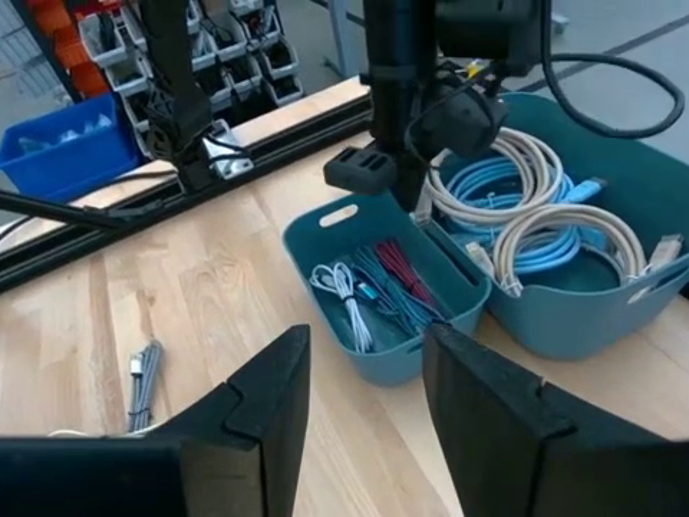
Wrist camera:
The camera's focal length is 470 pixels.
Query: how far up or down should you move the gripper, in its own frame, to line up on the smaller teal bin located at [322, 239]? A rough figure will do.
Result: down: 0.11 m
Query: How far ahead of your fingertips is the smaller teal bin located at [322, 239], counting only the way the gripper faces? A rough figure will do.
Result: 0.41 m
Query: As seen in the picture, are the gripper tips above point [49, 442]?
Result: yes
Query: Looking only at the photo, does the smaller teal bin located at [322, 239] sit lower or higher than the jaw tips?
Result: higher
